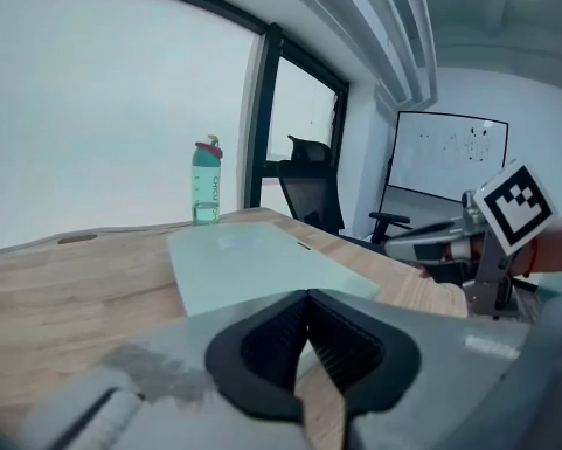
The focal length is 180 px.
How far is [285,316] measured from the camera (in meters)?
0.09

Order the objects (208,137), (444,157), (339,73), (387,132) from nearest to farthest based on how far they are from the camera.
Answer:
(208,137) → (339,73) → (444,157) → (387,132)

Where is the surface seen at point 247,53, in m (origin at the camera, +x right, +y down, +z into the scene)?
(-0.226, -0.969, 0.728)

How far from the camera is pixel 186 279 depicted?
0.785 ft

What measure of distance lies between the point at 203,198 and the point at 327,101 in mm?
1402

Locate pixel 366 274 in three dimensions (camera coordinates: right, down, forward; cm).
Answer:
(19.5, 12.0, 38.2)

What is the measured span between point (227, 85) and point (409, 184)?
190.9cm

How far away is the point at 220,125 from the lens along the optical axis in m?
0.83

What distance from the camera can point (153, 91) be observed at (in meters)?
0.56

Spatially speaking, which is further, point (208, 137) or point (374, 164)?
point (374, 164)

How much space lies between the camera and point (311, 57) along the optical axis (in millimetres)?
898

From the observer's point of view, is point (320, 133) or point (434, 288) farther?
point (320, 133)

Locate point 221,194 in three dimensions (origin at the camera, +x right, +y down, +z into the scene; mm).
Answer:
(-342, -167, 981)

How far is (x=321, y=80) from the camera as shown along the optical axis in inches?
42.29

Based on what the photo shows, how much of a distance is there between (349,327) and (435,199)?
2.25 metres

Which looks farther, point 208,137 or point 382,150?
point 382,150

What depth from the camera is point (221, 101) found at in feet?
2.55

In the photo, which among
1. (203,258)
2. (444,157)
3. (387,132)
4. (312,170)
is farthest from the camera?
(387,132)

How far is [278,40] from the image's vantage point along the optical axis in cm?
71.7

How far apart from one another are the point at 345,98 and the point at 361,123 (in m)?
0.30

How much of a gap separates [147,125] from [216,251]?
2.389 feet

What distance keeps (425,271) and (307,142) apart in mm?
926

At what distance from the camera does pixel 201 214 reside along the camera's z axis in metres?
0.46
